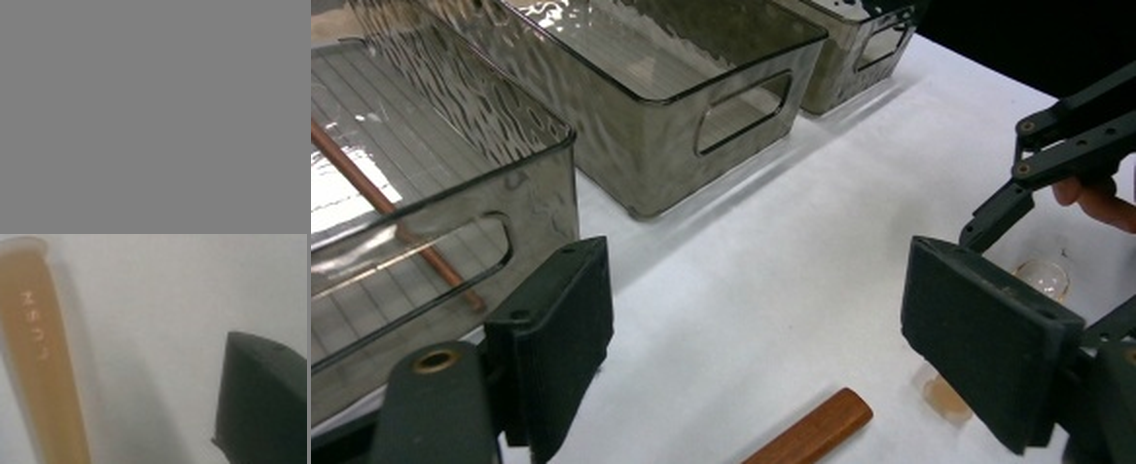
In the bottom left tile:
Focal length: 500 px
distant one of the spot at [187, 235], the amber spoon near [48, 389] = The spot at [187, 235]
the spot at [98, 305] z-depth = 15.0cm
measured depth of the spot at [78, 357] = 14.4cm
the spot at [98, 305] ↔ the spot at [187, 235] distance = 3.6cm
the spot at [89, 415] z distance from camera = 14.1cm
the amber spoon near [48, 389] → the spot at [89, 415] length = 1.5cm
